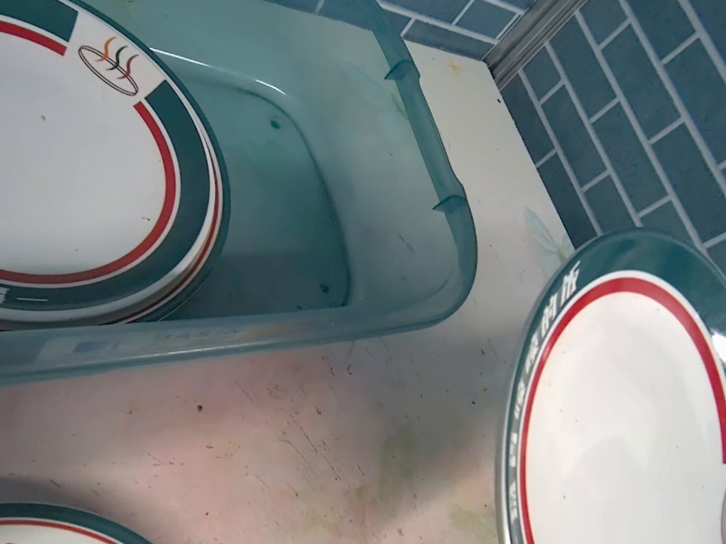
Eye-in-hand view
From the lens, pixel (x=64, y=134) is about 9.6 inches away.
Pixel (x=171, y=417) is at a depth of 8.8 inches.
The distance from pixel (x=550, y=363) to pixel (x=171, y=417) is 7.0 inches.
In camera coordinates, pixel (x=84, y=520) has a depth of 6.6 inches.
